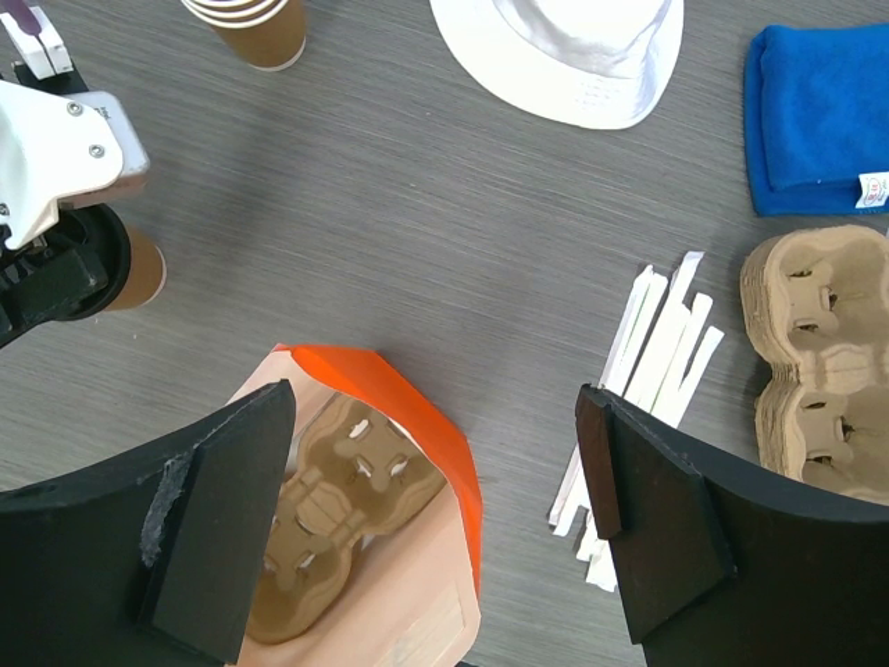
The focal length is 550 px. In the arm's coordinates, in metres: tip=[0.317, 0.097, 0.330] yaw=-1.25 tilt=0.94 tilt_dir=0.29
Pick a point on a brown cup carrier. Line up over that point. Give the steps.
Brown cup carrier: pixel (363, 480)
Where the gripper would land: (428, 379)
Offset right in the image: about -0.054 m
Offset up in the image: about -0.083 m
Image right, in the arm's axes = (cos(yaw), sin(yaw)) = (cos(-1.25), sin(-1.25)) = (0.315, -0.949)
Image up, in the arm's axes = (-sin(yaw), cos(yaw)) = (0.949, 0.315)
Move = offset right * image right + offset up * image up = -0.054 * (0.315, -0.949) + (-0.083) * (0.949, 0.315) = (-0.096, 0.025) m
New position = tip + move = (0.317, 0.097) + (-0.096, 0.025) = (0.221, 0.122) m
Length of the move = sqrt((-0.096)^2 + 0.025^2) = 0.099 m
Lined up before the move (within 0.02 m)? 0.099 >= 0.02, so no
